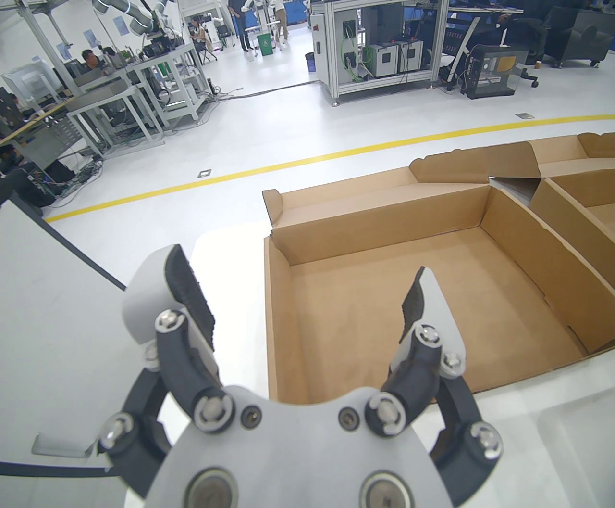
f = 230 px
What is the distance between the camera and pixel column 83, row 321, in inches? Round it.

approx. 17 in

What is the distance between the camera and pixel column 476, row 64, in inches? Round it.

approx. 84 in

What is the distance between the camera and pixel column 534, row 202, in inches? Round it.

approx. 12 in

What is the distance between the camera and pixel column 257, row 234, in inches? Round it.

approx. 17 in

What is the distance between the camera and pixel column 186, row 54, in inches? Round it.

approx. 140 in

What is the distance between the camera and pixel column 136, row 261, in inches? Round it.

approx. 61 in

